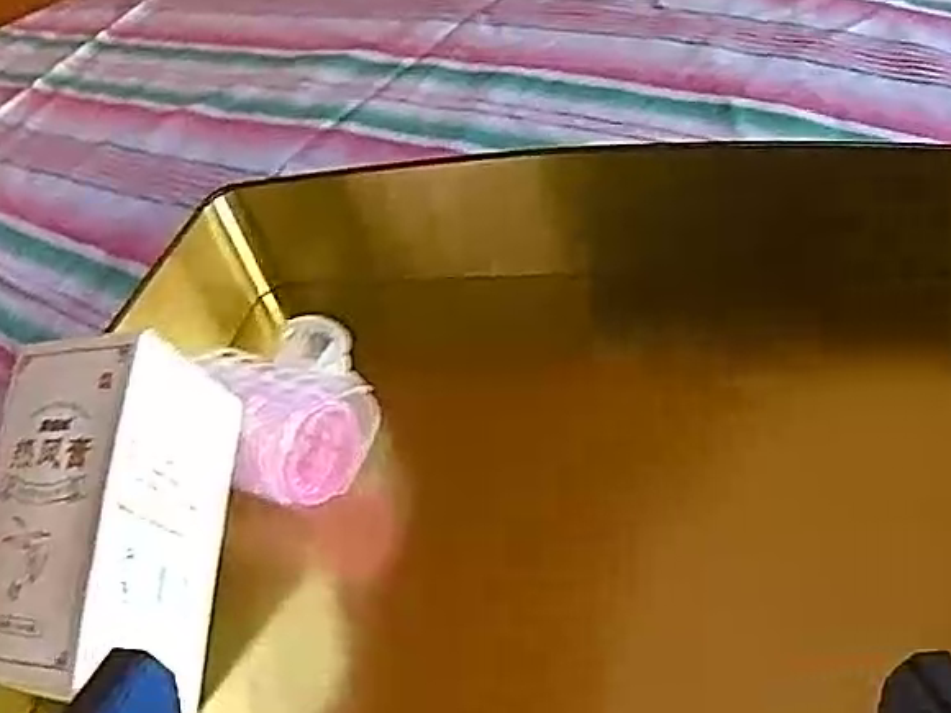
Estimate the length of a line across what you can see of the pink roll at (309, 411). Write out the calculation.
Physical span ~ 4.2 cm
Opposite edges: (239, 432), (371, 393)
Span in the image = sqrt((371 - 239)**2 + (432 - 393)**2) = 138 px
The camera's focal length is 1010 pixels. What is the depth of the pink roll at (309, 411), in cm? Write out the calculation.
Distance from the camera = focal length * physical span / span in the image = 1010 * 4.2 / 138 = 30.7 cm
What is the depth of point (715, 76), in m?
0.433
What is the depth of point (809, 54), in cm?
42.8
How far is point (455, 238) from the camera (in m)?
0.357
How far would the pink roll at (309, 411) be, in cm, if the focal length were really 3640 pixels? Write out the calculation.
Distance from the camera = focal length * physical span / span in the image = 3640 * 4.2 / 138 = 110.8 cm
